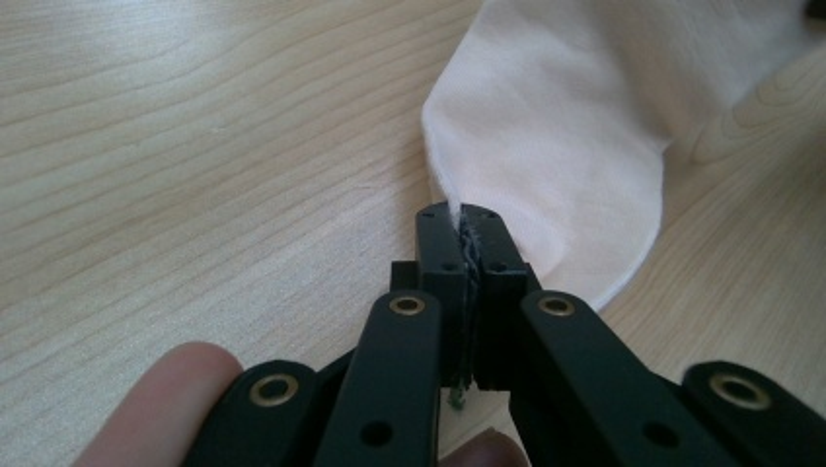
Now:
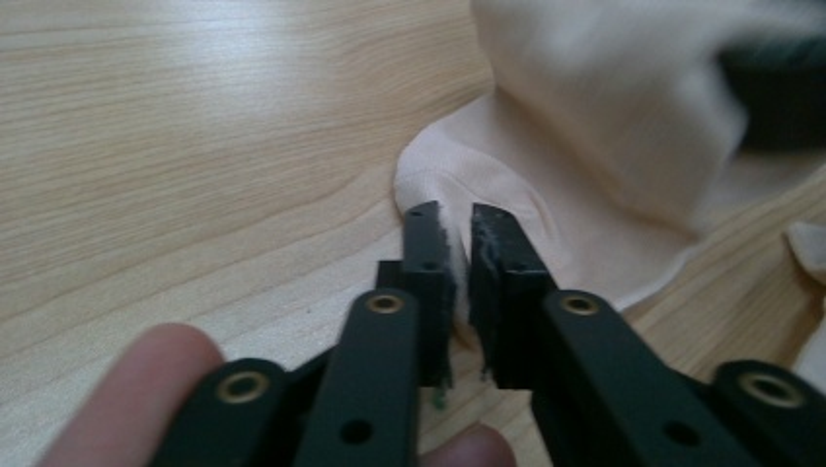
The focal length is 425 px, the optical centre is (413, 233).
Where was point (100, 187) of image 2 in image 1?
out of view
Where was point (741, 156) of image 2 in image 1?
moved
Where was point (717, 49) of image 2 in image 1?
out of view
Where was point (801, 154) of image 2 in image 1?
moved
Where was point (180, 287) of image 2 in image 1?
[1, 127]
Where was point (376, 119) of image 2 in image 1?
out of view
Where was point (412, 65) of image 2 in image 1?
out of view
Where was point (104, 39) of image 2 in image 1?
out of view
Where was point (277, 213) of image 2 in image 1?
[105, 69]
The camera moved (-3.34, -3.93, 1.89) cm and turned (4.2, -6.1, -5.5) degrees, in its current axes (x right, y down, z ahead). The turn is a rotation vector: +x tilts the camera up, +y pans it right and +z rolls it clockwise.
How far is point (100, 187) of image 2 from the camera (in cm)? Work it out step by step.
Same point in image 1: out of view, so can't triangulate
Depth ~ 10.4 cm
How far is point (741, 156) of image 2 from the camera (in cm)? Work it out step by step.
Same point in image 1: it moved, so can't triangulate
Depth ~ 8.2 cm
